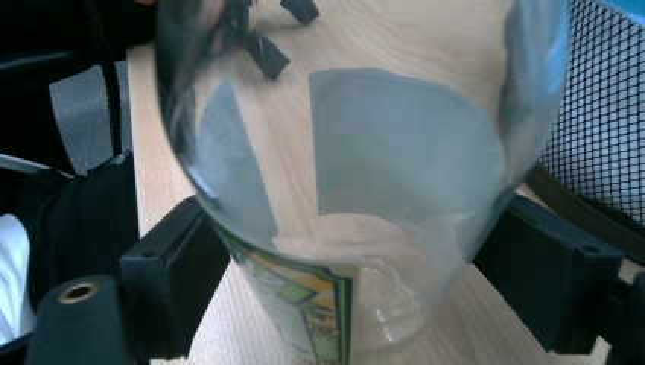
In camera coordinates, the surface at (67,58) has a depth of 302 millimetres.
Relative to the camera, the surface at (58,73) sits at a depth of 302 millimetres.
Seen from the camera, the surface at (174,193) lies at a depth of 197 millimetres.
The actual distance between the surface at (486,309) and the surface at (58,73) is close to 385 millimetres.
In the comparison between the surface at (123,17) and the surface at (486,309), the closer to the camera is the surface at (486,309).
